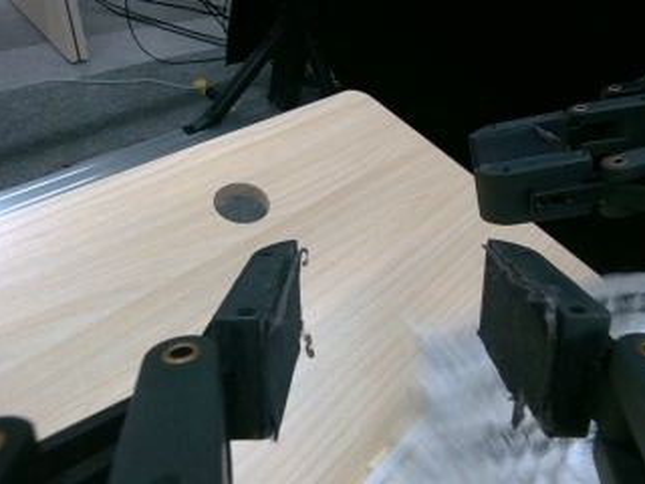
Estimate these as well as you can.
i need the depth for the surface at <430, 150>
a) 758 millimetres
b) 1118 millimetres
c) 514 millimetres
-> c
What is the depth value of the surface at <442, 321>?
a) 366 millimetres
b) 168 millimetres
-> a
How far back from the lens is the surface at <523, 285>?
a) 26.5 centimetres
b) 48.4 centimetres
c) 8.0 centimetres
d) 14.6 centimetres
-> c
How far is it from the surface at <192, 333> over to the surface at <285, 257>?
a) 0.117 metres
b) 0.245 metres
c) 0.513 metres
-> b
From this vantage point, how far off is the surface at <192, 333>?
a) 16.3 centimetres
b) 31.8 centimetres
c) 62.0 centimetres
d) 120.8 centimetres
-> b
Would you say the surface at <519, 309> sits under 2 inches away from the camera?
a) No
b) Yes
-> a
